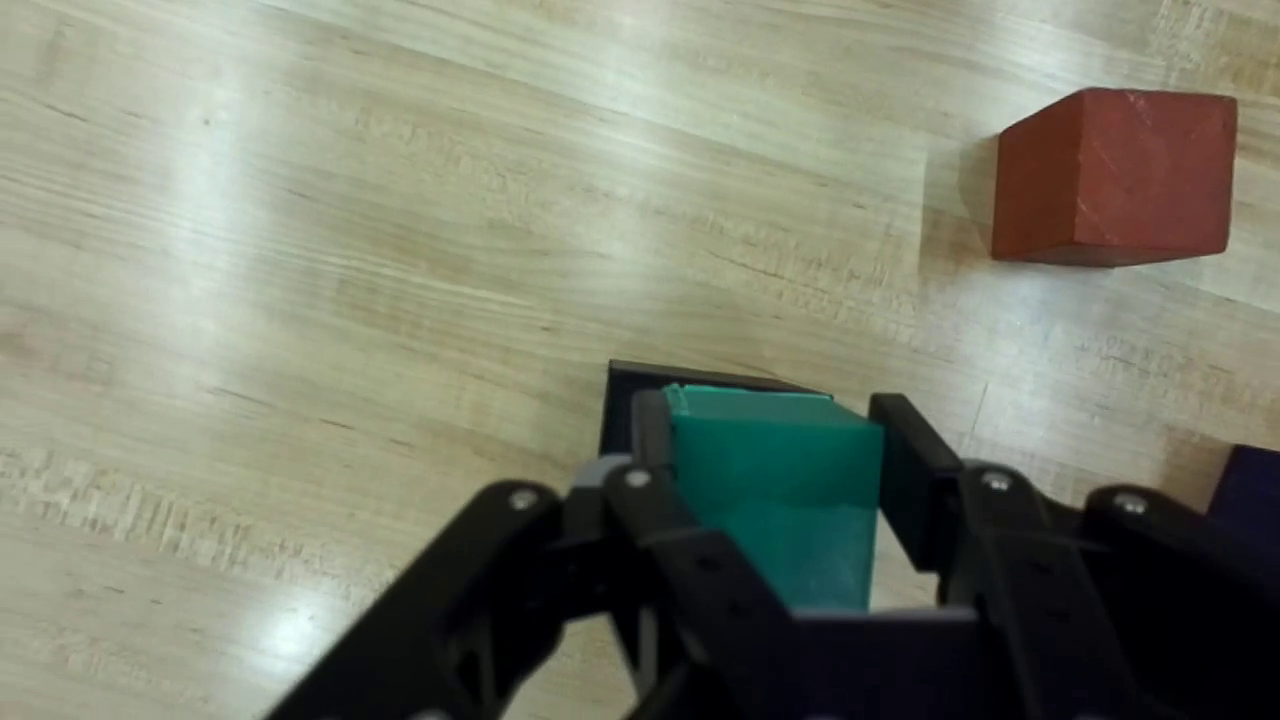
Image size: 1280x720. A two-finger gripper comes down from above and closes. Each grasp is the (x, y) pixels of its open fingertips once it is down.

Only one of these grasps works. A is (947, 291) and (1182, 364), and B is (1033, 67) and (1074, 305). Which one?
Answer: B

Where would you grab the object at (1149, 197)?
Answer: [[1092, 311], [1101, 64]]

